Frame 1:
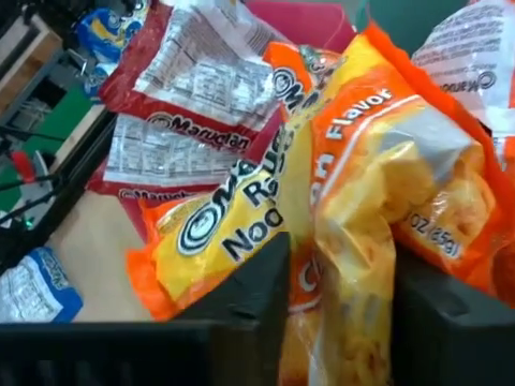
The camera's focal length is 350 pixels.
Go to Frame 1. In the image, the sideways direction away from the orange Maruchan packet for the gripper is left.
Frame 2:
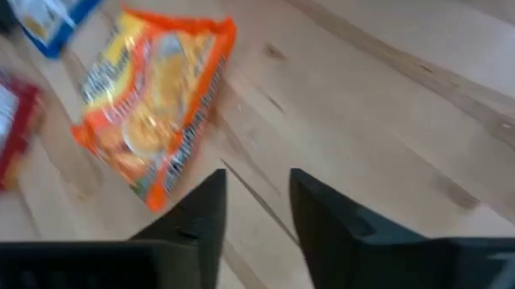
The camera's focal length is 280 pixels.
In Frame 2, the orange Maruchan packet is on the left.
